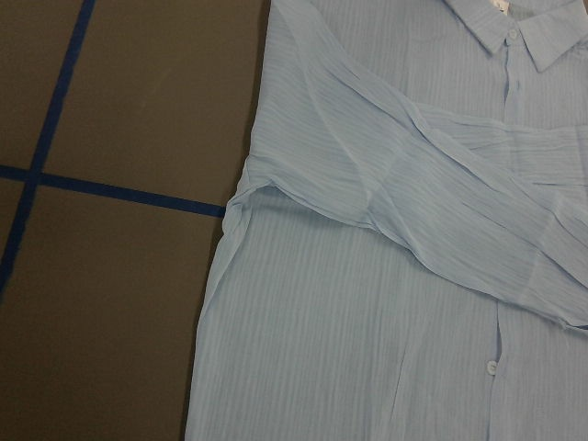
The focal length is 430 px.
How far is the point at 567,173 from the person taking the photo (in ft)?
1.494

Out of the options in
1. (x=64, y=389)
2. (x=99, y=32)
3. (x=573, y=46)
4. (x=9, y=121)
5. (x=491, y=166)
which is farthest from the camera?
(x=573, y=46)

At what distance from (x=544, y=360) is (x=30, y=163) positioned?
0.473 m

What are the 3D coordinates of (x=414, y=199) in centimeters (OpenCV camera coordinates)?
(11.2, -2.2, 39.9)

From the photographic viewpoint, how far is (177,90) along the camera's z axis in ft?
1.224

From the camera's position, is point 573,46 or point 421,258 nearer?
point 421,258

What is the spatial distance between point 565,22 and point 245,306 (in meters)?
0.500

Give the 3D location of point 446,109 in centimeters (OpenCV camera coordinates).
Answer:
(15.6, -11.6, 43.8)

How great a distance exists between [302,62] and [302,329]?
249 millimetres

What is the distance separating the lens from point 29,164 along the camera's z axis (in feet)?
1.084

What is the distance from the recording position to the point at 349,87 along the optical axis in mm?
416

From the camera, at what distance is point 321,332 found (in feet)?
1.158

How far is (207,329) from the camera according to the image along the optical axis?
331mm

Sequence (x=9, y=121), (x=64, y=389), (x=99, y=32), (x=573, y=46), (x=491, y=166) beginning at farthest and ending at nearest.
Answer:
(x=573, y=46)
(x=491, y=166)
(x=99, y=32)
(x=9, y=121)
(x=64, y=389)

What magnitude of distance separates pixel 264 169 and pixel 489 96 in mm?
265

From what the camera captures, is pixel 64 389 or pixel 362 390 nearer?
pixel 64 389

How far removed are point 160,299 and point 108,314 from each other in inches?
1.50

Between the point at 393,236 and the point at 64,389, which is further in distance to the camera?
the point at 393,236

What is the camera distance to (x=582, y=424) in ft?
1.273

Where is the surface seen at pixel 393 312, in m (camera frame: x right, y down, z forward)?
(0.086, 0.078, 0.371)

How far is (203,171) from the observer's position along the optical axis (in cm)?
36.2

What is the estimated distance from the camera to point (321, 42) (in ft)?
1.379

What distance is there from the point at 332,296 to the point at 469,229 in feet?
0.500
